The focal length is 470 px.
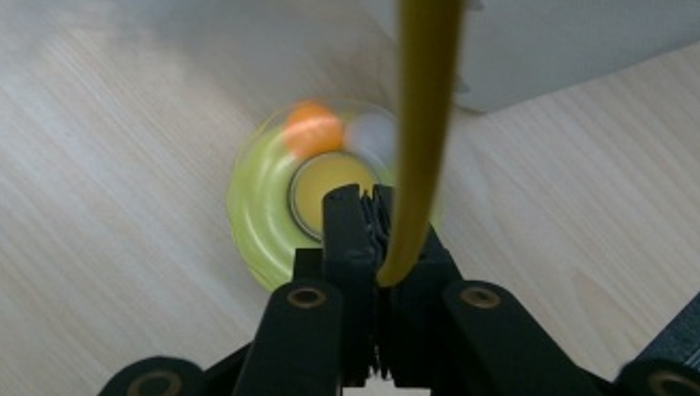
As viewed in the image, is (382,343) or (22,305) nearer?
(382,343)

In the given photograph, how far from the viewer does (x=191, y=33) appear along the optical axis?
0.225 m

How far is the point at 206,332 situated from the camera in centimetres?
22.7

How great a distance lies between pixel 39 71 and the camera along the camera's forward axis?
21.6 cm

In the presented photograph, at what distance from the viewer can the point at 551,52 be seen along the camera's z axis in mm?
157

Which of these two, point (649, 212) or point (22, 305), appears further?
point (649, 212)

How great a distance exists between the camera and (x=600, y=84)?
0.254m

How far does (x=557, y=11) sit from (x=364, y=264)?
10.4 centimetres

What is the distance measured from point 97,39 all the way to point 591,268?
0.281 metres

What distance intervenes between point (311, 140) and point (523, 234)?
138 millimetres

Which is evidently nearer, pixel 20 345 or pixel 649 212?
pixel 20 345

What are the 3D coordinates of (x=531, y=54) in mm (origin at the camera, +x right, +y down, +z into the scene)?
(63, -50, 165)

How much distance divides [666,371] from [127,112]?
22.8 cm

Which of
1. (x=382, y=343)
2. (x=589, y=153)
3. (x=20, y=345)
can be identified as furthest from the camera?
(x=589, y=153)

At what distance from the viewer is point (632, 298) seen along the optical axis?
0.852 ft

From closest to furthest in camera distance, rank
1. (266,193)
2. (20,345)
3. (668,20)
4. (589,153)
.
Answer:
(668,20) < (266,193) < (20,345) < (589,153)

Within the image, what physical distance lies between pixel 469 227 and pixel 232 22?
160 millimetres

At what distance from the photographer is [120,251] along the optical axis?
0.222 metres

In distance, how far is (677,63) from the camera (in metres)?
0.260

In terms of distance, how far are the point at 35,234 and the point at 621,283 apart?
11.97 inches

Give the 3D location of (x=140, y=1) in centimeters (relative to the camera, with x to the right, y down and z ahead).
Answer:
(-10.3, -9.7, 22.2)

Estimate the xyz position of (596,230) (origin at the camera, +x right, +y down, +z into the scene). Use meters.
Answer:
(0.131, 0.017, 0.256)

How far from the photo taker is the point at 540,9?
14.3 centimetres
